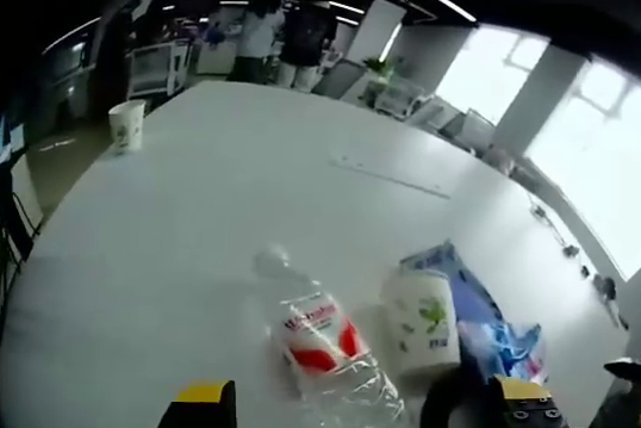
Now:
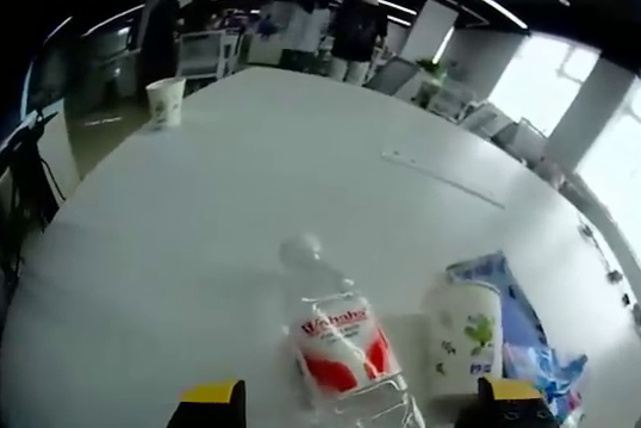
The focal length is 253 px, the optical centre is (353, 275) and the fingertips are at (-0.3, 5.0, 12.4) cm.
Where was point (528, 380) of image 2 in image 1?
[483, 350]
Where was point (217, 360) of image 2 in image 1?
[205, 363]
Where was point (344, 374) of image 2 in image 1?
[324, 358]
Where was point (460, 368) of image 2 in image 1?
[420, 345]
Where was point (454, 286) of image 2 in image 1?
[406, 276]
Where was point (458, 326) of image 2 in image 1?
[412, 308]
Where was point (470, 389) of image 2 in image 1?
[432, 361]
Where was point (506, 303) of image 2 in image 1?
[457, 286]
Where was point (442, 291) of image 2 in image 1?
[396, 281]
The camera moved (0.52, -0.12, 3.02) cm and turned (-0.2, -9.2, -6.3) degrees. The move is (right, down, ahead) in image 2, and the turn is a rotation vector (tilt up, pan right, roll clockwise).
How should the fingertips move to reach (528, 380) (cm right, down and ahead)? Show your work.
Same point in image 1: (483, 350)
Lens distortion: too large to triangulate
Depth ≈ 14.2 cm
Right of the camera ≈ 12.9 cm
Down from the camera ≈ 7.8 cm
From the fingertips = (right, down, depth) − fingertips = (12.9, 7.8, 14.2) − (-0.3, 5.0, 12.4) = (13.2, 2.8, 1.8) cm
Would the fingertips close on that exact spot? no
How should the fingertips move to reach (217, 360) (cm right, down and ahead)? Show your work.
Same point in image 1: (205, 363)
Lens distortion: too large to triangulate
Depth ≈ 14.8 cm
Right of the camera ≈ -9.3 cm
Down from the camera ≈ 5.8 cm
From the fingertips = (right, down, depth) − fingertips = (-9.3, 5.8, 14.8) − (-0.3, 5.0, 12.4) = (-9.0, 0.8, 2.4) cm
Would the fingertips close on that exact spot? no
